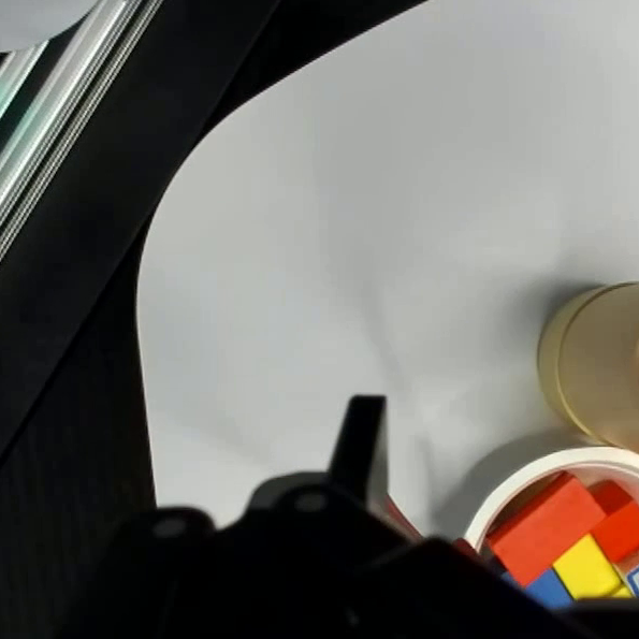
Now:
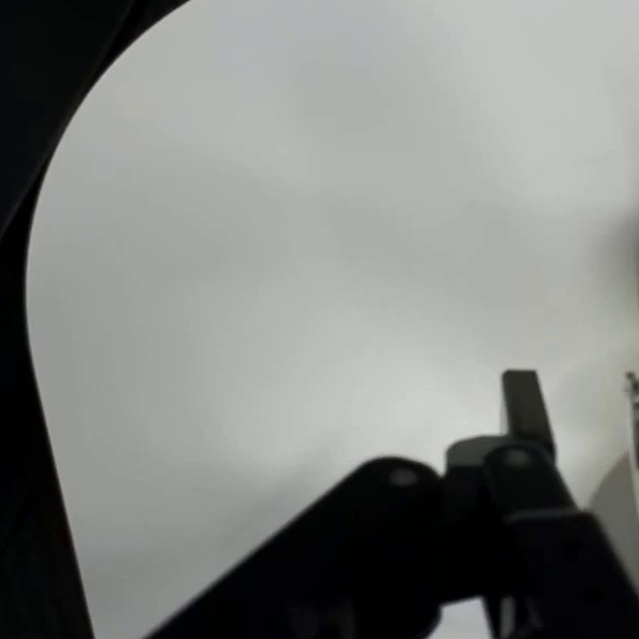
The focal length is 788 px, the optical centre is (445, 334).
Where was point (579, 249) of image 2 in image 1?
[502, 301]
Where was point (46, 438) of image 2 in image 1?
[139, 378]
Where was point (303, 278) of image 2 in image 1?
[303, 300]
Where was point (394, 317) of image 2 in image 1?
[359, 333]
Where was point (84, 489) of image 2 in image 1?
[156, 412]
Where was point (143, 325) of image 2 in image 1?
[200, 319]
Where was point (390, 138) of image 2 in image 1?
[379, 207]
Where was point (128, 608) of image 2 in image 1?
[173, 482]
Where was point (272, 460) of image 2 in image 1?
[266, 412]
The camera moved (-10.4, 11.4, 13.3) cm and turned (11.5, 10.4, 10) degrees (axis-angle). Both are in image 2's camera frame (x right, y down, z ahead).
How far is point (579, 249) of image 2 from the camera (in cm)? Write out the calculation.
In image 1: (502, 301)
Lens distortion: small
Without the rotation = (502, 301) rotated by (-11.5, -10.4, -10) degrees = (366, 463)
Disparity in y = 463 − 249 = 214 px
Pixels from centre = 463 − 334 = 129 px
Depth = (focal length × move down − pixels from centre × move ahead) / disparity = (788 × 11.4 − 129 × 13.3) / 214 = (8983.2 − 1715.7) / 214 = 7267.5 / 214 = 34.0 cm
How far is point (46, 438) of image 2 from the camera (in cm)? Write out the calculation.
In image 1: (139, 378)
Lens distortion: small
Without the rotation = (139, 378) rotated by (-11.5, -10.4, -10) degrees = (-28, 627)
Disparity in y = 627 − 438 = 189 px
Pixels from centre = 627 − 334 = 293 px
Depth = (focal length × move down − pixels from centre × move ahead) / disparity = (788 × 11.4 − 293 × 13.3) / 189 = (8983.2 − 3896.9) / 189 = 5086.3 / 189 = 26.9 cm
